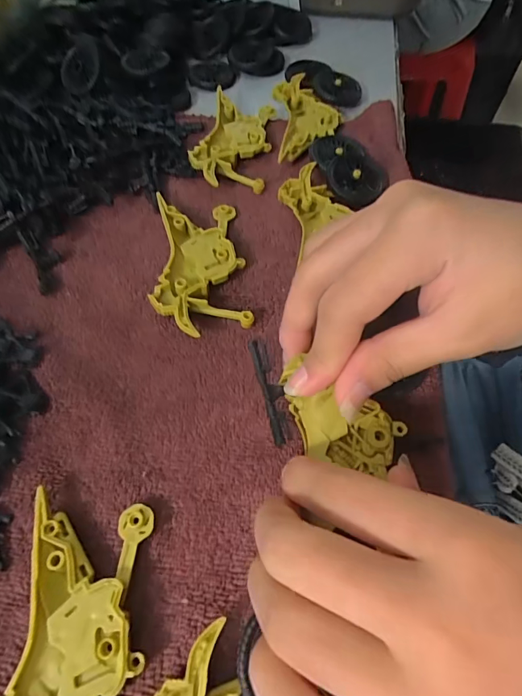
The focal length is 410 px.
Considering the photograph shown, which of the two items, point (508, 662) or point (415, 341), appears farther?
point (415, 341)

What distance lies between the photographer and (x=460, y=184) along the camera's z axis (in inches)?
40.79

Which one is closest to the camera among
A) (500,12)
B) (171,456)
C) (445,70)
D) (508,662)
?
(508,662)

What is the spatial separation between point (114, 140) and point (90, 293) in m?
0.116

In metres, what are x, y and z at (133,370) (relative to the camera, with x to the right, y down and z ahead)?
(-0.064, 0.011, 0.204)

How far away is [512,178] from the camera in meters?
1.009

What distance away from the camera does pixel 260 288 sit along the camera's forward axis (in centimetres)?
23.0

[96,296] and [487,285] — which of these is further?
[96,296]

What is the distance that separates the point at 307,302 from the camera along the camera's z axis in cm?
17.6

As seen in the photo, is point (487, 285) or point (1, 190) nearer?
point (487, 285)

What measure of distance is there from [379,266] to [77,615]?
16.4cm

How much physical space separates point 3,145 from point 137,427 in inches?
8.07

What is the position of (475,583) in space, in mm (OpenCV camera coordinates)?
(49, 54, 93)

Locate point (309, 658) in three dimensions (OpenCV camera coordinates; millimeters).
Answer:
(12, 77, 100)

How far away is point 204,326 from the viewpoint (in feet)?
0.710

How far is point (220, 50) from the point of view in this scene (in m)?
0.353

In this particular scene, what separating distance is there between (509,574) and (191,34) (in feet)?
1.431

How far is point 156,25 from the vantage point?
34.4 centimetres

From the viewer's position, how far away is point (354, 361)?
15.8 centimetres

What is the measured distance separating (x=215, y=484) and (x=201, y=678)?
65 millimetres

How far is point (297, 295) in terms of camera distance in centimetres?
17.7

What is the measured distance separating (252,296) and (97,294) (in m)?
0.086

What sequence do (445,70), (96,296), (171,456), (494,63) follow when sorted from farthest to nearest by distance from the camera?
(494,63)
(445,70)
(96,296)
(171,456)
